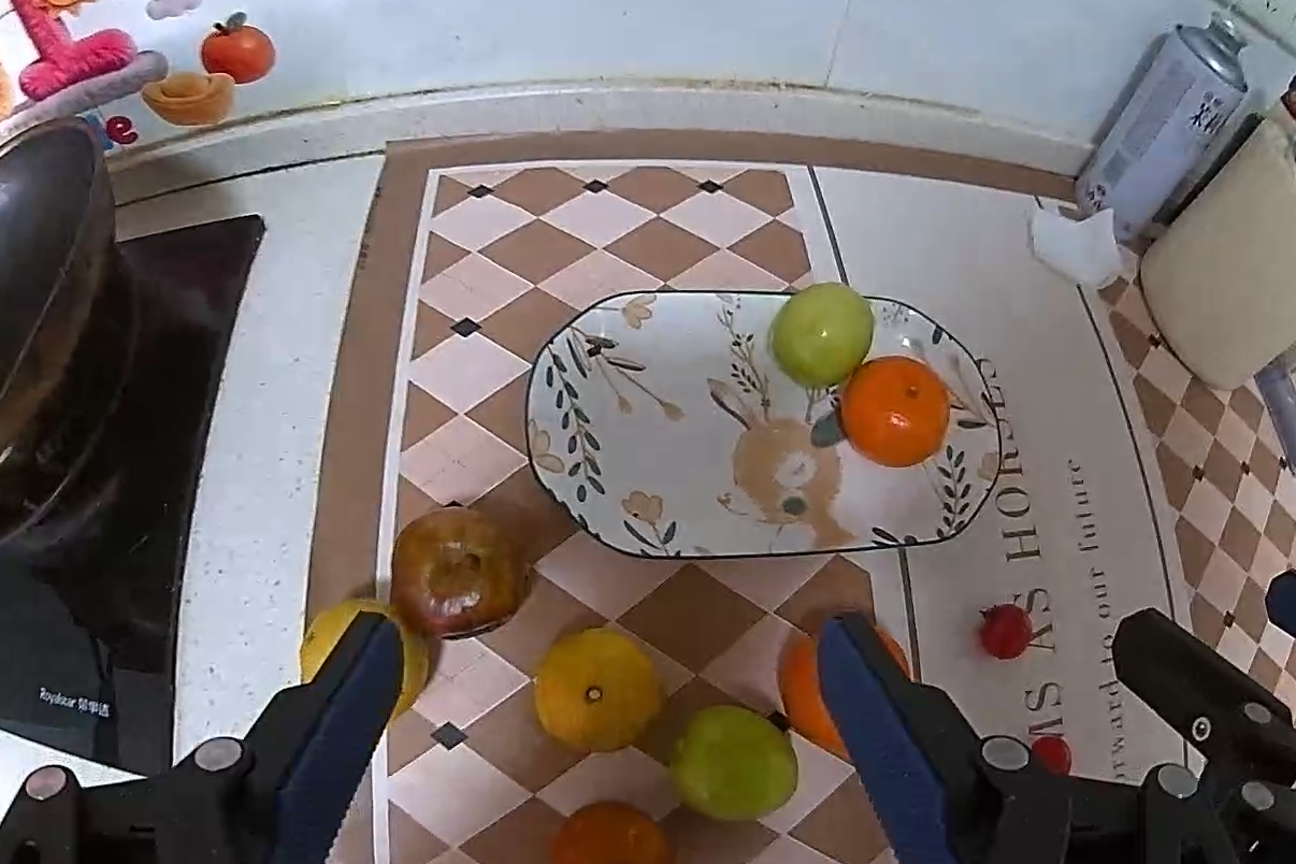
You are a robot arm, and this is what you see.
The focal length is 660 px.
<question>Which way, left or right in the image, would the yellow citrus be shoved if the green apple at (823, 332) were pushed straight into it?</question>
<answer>left</answer>
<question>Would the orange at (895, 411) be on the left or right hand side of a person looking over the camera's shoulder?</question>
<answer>right</answer>
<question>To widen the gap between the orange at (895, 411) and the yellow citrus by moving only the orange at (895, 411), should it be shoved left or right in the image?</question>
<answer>right</answer>
